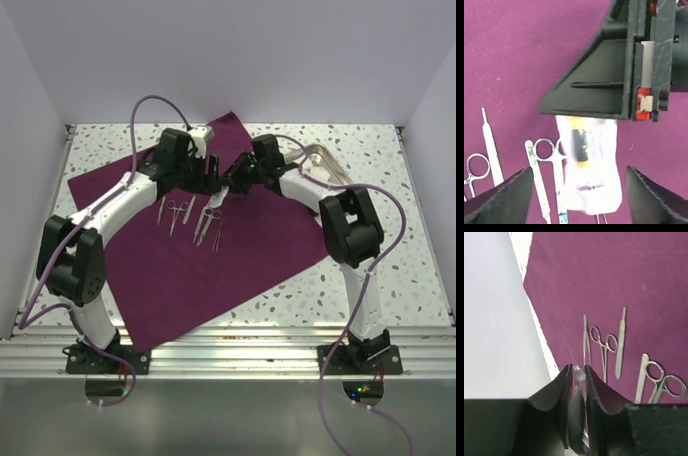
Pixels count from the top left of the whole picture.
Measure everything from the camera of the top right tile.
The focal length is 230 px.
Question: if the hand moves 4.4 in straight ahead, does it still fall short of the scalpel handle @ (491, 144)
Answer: no

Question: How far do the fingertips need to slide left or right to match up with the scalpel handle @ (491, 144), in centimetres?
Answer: left 10.6 cm

